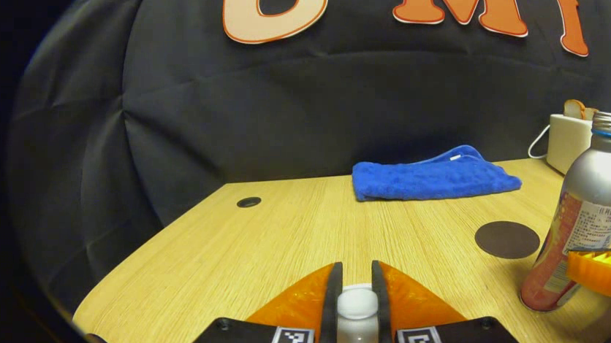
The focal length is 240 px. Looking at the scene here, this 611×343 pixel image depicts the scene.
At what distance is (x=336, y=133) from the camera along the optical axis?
1.805ft

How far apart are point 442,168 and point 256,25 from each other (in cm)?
58.8

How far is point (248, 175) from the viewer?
0.652m

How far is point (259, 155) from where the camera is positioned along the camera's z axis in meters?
0.617

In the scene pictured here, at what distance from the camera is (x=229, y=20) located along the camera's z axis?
46.7cm

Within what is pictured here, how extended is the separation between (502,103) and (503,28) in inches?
8.86

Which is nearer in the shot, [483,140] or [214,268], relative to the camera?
[214,268]

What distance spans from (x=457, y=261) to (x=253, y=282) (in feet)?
0.815

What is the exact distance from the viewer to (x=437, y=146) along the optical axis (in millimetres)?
509

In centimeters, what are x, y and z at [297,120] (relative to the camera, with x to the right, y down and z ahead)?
(-2.1, -14.0, 55.2)

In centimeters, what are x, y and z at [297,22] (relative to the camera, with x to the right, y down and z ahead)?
(-3.8, -38.8, 44.2)

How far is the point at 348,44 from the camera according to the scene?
0.442 meters

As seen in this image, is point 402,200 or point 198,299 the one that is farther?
point 402,200

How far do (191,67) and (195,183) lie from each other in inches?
14.83

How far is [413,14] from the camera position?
0.363 metres

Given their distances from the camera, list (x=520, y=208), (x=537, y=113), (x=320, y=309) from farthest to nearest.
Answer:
(x=537, y=113) > (x=520, y=208) > (x=320, y=309)

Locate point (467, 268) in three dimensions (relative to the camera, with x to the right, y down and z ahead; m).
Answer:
(0.176, 0.129, 0.196)

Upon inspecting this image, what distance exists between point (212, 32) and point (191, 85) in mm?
172

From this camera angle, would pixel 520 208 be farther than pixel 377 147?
No

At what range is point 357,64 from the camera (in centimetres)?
46.1

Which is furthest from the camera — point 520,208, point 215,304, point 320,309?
point 520,208

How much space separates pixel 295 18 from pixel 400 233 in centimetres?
55.3

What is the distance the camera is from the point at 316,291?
0.108 meters
